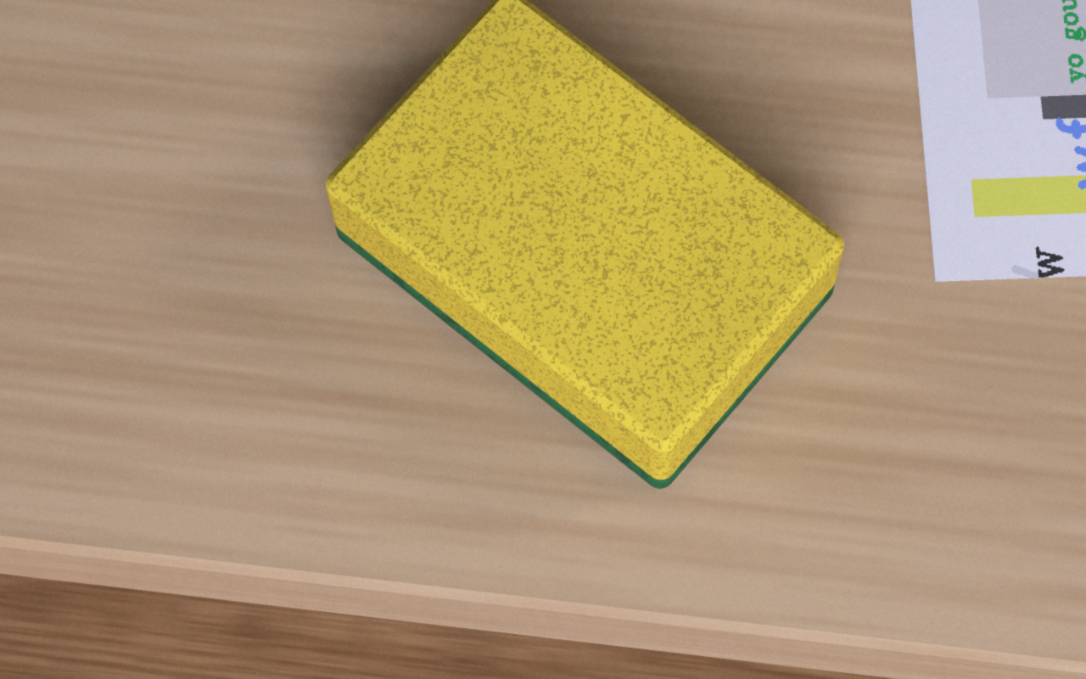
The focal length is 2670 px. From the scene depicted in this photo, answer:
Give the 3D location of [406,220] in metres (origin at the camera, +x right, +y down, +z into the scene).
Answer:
(-0.029, -0.026, 0.576)

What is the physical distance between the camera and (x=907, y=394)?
23.36 inches

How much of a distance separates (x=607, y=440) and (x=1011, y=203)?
110 millimetres

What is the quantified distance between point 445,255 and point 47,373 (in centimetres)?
9.7

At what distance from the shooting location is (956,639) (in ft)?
1.89

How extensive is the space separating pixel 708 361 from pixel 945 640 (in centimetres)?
8.0

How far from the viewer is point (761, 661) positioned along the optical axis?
23.65 inches

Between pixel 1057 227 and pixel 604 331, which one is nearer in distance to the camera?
pixel 604 331

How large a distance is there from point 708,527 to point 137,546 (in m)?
0.12

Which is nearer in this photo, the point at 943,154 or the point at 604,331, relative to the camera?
the point at 604,331

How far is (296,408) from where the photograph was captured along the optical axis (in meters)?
0.59

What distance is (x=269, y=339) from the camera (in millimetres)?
600

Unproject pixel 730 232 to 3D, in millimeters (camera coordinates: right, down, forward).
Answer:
(40, -23, 574)

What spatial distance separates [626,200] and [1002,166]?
0.09 m

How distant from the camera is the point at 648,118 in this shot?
584 millimetres

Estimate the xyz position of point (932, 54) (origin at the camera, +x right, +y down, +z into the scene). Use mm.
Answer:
(91, -66, 621)

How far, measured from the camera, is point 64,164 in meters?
0.61

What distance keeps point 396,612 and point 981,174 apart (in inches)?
6.55

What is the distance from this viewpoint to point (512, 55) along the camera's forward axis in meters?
0.59

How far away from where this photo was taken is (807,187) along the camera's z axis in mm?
610
